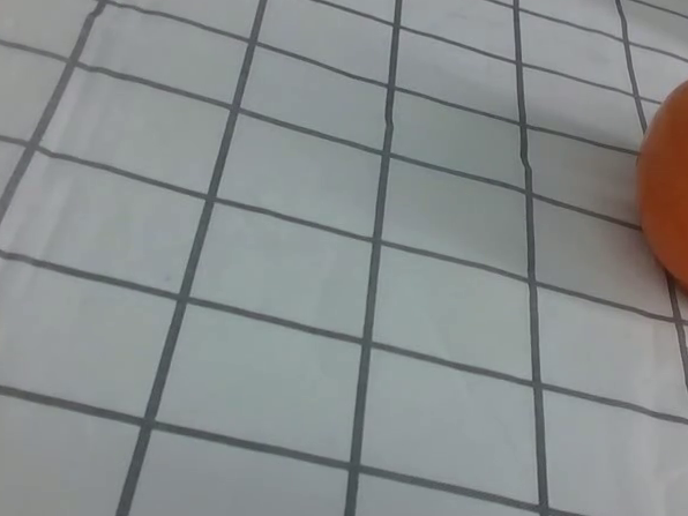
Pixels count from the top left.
Query: Camera distance of pixel x=652, y=462 (mm)?
Result: 260 mm
Query: I want to know how far pixel x=505, y=342 is from the camera. Measure in mm.
Result: 276 mm
Query: what's the real distance pixel x=43, y=486 to pixel x=36, y=508
Measure in mm.
Result: 5 mm
Query: closer one? pixel x=36, y=508 / pixel x=617, y=289
Result: pixel x=36, y=508
Query: I want to know how far pixel x=581, y=373 is from pixel x=89, y=441. Measure in mm.
Result: 130 mm
